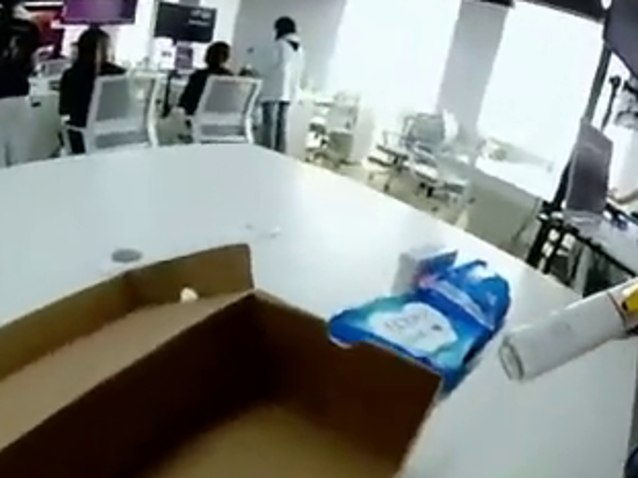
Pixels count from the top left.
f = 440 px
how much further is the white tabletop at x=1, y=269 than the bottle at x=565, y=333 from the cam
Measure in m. Close to 0.215 meters.
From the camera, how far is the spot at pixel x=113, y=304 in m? The spot at pixel x=113, y=304 sits about 0.371 meters away.
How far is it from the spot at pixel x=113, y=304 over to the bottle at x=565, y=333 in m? 0.367 meters
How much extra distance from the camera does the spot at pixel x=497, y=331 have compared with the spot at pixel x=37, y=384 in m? About 0.307 meters.
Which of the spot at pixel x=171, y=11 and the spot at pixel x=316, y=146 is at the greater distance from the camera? It would be the spot at pixel x=316, y=146.
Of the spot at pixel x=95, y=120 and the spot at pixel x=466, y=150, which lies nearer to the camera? Looks like the spot at pixel x=95, y=120.
